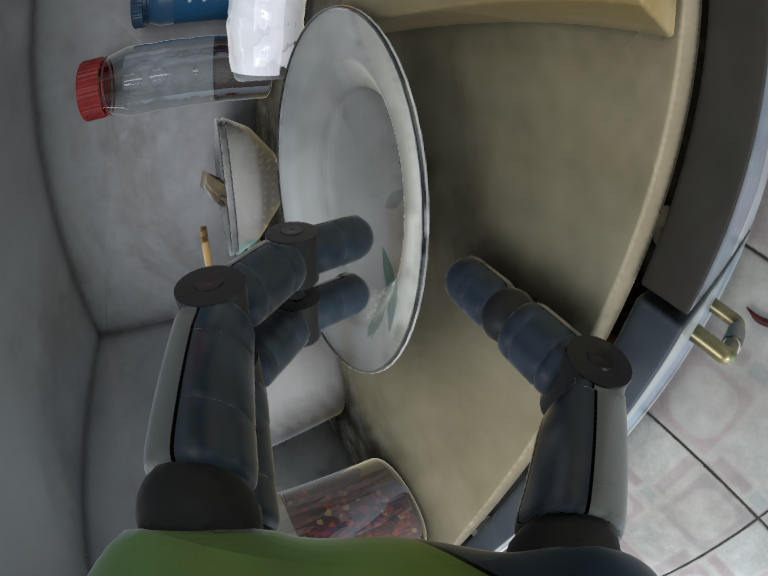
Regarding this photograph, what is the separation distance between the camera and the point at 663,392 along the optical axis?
371mm

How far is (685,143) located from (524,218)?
0.373m

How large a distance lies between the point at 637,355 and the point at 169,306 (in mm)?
644

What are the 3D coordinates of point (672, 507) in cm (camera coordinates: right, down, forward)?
(44.7, 34.0, 34.5)

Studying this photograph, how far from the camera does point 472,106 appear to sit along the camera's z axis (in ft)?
0.376

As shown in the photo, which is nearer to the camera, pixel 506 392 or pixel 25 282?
pixel 506 392

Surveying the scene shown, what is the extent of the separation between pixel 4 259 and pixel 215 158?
1.015 feet

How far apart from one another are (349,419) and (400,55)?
31.6 centimetres

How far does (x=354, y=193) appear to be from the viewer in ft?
0.680

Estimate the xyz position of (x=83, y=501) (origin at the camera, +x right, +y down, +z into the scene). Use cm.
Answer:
(-35.6, 25.3, 25.8)

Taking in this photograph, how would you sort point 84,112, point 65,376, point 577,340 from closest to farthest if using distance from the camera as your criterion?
point 577,340 < point 84,112 < point 65,376

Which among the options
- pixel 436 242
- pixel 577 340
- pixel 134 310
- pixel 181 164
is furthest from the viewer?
pixel 134 310

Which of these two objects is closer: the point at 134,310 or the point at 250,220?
the point at 250,220

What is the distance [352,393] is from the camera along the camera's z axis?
0.310 metres

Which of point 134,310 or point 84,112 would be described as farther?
point 134,310

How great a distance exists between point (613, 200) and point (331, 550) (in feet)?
0.317

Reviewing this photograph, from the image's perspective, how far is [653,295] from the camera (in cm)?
8.9

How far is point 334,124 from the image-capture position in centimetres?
21.2

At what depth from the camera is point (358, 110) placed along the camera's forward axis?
0.180 meters

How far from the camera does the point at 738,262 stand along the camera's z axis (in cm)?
25.9

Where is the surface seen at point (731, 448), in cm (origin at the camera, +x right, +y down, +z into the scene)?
(45.4, 21.0, 26.9)

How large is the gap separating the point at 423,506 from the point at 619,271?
22.4 centimetres

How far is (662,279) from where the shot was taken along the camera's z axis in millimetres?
79
